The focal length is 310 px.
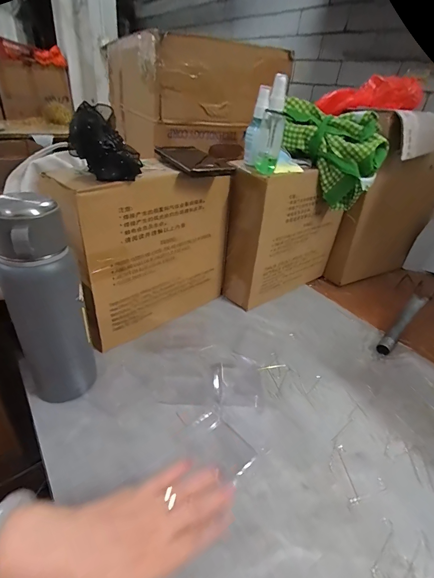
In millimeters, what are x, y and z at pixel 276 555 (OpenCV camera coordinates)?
(59, 266, 312)

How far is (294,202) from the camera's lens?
0.58m

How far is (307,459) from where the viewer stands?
1.312 ft

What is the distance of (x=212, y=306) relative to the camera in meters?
0.65

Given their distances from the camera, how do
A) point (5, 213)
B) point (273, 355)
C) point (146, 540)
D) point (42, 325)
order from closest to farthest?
point (146, 540)
point (5, 213)
point (42, 325)
point (273, 355)

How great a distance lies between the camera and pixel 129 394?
0.45 m

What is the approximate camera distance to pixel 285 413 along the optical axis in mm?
455

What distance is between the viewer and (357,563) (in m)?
0.31

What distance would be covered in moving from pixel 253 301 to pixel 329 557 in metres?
0.42

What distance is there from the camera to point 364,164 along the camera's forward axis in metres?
0.55

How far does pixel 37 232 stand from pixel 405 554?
1.641 ft

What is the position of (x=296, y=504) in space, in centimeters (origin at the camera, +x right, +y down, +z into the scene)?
(8.9, 24.2, 35.0)

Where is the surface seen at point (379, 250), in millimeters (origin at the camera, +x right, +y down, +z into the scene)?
(418, -98, 802)

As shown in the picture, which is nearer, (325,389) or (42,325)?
(42,325)

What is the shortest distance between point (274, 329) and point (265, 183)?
27.8 centimetres

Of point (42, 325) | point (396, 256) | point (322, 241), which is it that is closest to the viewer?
point (42, 325)

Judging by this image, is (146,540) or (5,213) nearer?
(146,540)

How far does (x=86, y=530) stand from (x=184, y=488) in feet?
0.30

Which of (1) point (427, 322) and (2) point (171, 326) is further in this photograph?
(1) point (427, 322)

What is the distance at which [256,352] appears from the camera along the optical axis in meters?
0.55

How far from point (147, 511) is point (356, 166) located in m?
0.59

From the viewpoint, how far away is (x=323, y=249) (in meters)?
0.75

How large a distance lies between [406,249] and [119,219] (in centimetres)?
79.0
